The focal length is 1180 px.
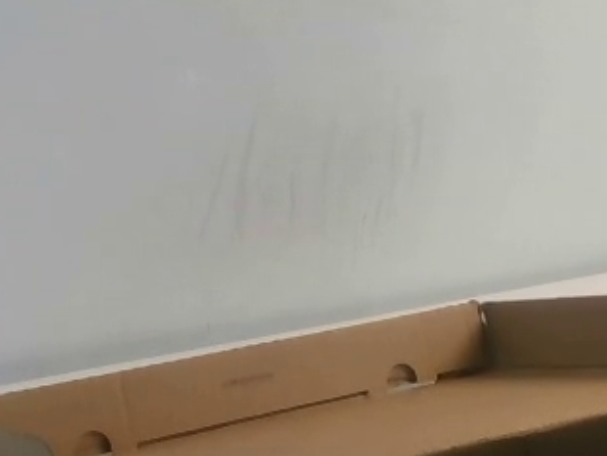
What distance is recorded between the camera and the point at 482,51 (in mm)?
737

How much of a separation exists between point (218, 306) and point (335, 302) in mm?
87

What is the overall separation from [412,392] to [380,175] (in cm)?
15.2

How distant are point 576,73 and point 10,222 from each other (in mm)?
375

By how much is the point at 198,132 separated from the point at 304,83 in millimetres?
68

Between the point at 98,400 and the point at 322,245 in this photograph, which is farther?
the point at 322,245

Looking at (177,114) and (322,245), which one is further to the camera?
(322,245)

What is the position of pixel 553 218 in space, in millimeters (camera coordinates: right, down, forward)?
(175, -7, 837)

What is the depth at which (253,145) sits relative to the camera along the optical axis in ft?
2.265

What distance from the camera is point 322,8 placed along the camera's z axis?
0.669 m

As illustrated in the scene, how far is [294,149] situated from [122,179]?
106 millimetres

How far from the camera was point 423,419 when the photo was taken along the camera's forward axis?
544mm

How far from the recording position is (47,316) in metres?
0.677

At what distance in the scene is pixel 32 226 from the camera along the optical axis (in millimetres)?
646

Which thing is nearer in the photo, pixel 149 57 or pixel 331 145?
pixel 149 57

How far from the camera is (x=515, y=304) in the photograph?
69.0cm

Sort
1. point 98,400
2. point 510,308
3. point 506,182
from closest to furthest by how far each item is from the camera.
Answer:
point 98,400 < point 510,308 < point 506,182

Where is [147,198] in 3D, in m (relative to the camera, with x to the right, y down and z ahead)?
(-0.087, -0.016, 0.673)

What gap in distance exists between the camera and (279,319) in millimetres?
760

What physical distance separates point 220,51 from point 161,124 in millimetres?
50

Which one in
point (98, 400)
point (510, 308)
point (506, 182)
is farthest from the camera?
point (506, 182)

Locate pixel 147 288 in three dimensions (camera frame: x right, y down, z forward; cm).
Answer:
(-9.2, 3.6, 70.1)

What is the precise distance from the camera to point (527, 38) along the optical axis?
748 millimetres
